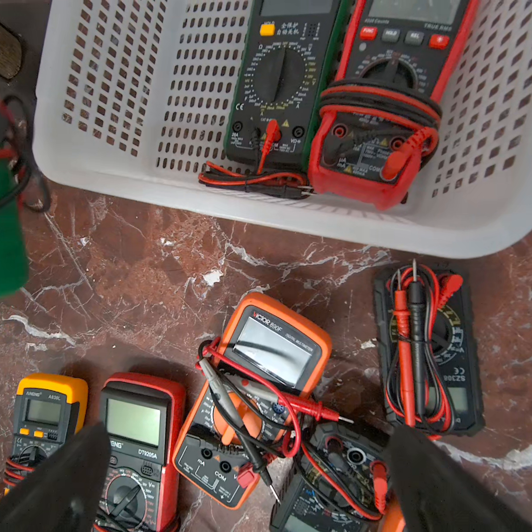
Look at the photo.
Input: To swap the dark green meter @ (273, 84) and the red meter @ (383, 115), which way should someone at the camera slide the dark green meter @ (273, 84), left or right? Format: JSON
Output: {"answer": "right"}
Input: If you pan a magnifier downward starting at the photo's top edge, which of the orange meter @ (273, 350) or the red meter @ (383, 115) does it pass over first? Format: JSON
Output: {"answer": "the red meter"}
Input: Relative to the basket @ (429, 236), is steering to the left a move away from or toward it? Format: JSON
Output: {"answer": "away from"}
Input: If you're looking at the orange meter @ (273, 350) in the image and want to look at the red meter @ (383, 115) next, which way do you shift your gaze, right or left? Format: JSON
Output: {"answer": "right"}
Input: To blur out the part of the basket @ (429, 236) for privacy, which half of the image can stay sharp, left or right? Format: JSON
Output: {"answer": "left"}
